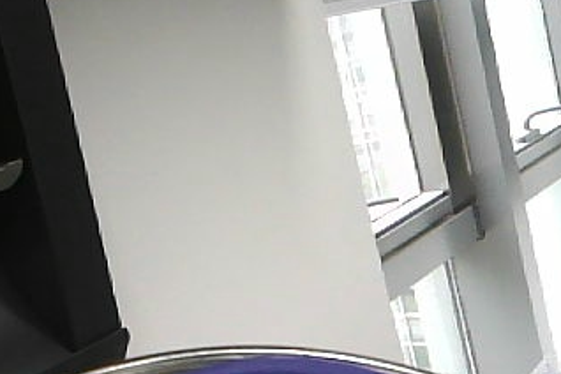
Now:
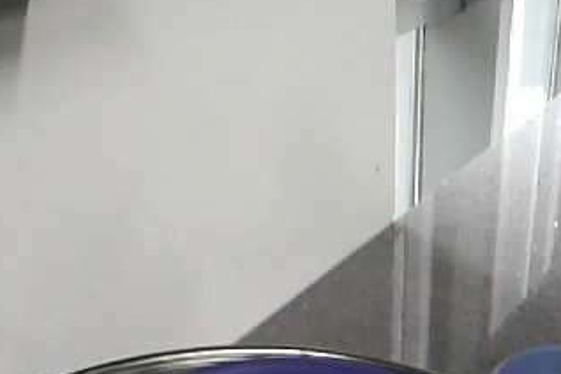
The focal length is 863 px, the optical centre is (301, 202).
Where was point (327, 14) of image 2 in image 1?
[321, 320]
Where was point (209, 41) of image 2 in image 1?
out of view
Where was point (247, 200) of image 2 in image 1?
out of view
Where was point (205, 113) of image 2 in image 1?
out of view
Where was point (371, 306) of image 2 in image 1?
out of view
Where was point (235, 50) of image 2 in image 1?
out of view
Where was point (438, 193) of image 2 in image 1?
out of view
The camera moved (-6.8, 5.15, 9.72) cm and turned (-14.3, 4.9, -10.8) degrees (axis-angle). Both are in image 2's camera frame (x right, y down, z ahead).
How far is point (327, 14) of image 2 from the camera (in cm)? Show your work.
Match in image 1: (321, 320)
Lens distortion: small
With the camera's turn undone = (321, 320) rotated by (14.3, -4.9, 10.8) degrees = (245, 99)
Disparity in y = 99 − 14 = 85 px
Pixels from centre = 99 − 202 = -103 px
Depth = (focal length × move down − pixels from centre × move ahead) ÷ disparity = (863 × 5.15 − (-103) × 9.72) ÷ 85 = (4444.45 − (-1001.16)) ÷ 85 = 5445.61 ÷ 85 = 64.1 cm
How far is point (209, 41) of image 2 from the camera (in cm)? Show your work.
Match in image 1: out of view, so can't triangulate
Depth ≈ 53.8 cm
